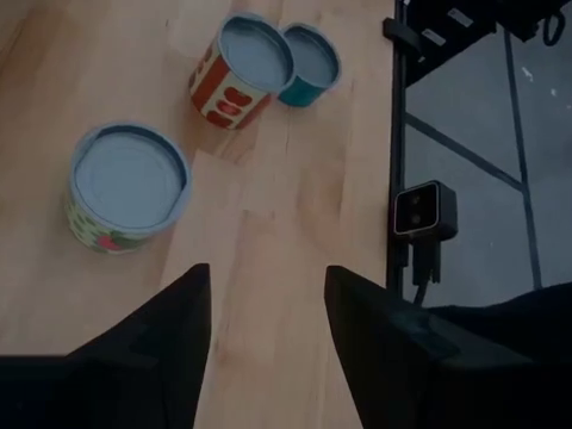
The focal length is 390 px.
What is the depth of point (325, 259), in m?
0.320
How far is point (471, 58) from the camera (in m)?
2.375
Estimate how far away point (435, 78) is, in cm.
211.6
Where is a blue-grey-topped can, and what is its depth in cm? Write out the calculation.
Position in the image: (314, 53)
Endpoints: (308, 105), (313, 27)
Apparent size = √((313 - 308)² + (105 - 27)²) = 78 px
True size ≈ 6.9 cm
Depth = focal length · true size / apparent size = 390 · 6.9 / 78 = 34.5 cm
